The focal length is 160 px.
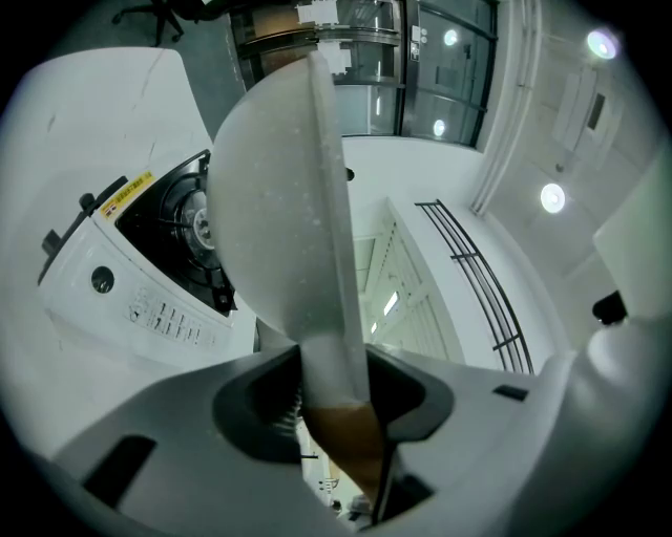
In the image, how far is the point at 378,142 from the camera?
220.5 centimetres

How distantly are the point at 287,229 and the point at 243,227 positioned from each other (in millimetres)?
35

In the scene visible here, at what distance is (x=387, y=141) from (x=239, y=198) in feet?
10.254

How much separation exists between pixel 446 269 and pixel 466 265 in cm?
56.2

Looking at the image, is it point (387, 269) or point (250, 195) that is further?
point (387, 269)

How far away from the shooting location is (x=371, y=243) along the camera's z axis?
13.863ft

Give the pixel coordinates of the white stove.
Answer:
(138, 294)

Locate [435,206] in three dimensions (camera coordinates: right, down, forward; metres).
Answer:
(2.269, -1.392, 3.072)

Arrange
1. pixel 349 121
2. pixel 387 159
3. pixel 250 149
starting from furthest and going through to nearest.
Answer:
pixel 387 159
pixel 349 121
pixel 250 149

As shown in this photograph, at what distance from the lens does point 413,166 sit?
253.2cm

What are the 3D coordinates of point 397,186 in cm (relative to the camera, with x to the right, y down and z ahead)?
(127.9, -165.6, 286.8)

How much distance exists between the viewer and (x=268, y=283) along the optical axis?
0.105 m

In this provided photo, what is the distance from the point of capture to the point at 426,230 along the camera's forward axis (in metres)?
2.525

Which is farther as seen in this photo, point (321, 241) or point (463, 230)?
point (463, 230)

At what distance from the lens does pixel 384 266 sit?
456.5 cm

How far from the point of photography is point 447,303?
1.714 meters

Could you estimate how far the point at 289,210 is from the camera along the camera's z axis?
0.335 feet

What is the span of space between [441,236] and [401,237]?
0.856 m

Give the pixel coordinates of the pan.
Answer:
(279, 221)
